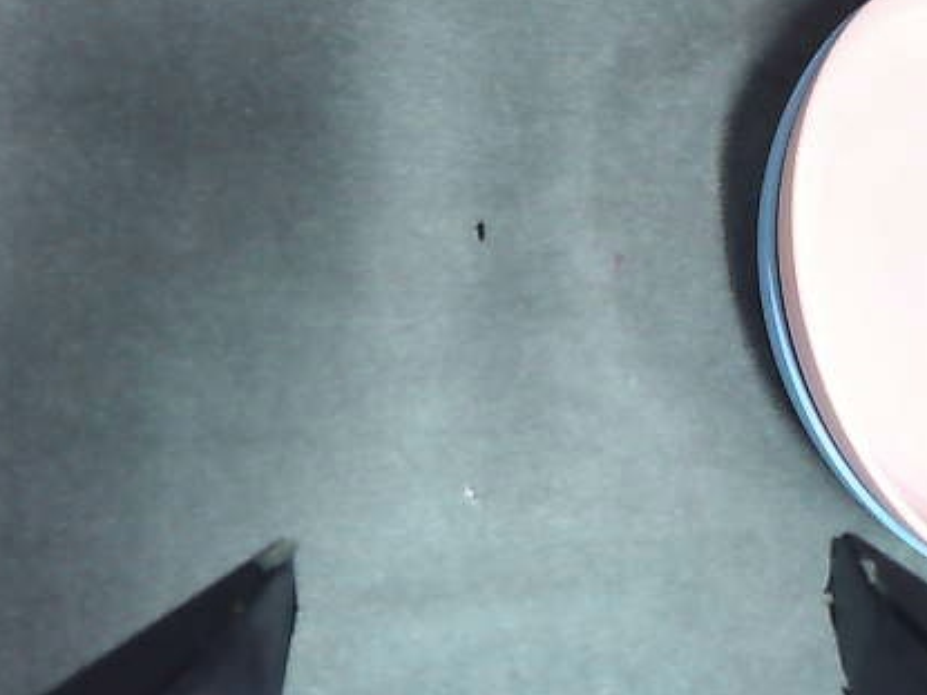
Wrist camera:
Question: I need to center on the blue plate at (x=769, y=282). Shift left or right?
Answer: right

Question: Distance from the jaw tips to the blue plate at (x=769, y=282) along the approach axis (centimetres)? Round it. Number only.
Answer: 17

